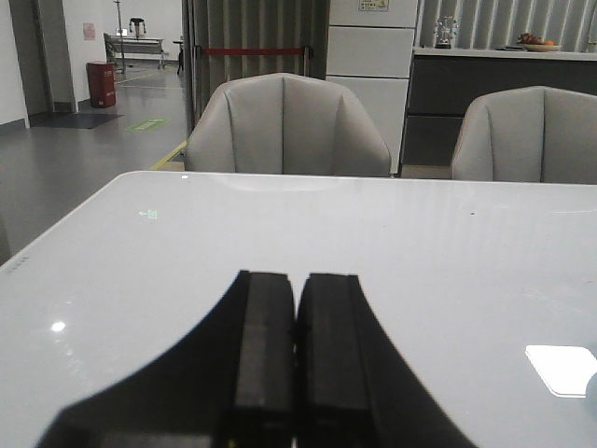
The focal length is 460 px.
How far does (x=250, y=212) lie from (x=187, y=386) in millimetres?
649

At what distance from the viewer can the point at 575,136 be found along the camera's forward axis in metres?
1.041

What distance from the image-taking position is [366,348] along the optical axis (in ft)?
0.278

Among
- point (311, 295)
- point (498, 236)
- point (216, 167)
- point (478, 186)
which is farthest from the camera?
point (216, 167)

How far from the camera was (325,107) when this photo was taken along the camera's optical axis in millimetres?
1140

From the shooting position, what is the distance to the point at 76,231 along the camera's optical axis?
2.077 feet

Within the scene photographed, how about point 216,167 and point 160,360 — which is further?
point 216,167

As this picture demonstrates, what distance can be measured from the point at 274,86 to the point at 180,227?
2.015ft

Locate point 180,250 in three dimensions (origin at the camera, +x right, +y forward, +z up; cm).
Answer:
(-15.2, 58.5, -6.0)

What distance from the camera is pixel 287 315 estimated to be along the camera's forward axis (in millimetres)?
95

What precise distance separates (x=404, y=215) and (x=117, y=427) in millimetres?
687

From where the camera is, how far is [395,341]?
1.381ft

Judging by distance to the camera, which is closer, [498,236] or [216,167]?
[498,236]

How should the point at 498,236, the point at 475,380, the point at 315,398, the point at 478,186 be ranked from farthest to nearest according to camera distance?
the point at 478,186, the point at 498,236, the point at 475,380, the point at 315,398

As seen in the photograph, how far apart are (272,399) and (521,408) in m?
0.349

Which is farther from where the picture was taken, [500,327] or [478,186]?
[478,186]

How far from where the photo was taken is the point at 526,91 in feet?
3.592

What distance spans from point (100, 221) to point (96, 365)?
0.328 metres

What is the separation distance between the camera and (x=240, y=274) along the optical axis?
0.359 ft

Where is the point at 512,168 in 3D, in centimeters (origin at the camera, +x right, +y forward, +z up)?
(48.8, 105.4, 8.0)

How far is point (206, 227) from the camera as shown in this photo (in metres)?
0.658

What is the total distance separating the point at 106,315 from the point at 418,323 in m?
0.303

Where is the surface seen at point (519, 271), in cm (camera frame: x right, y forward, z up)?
(26.6, 55.7, -8.2)
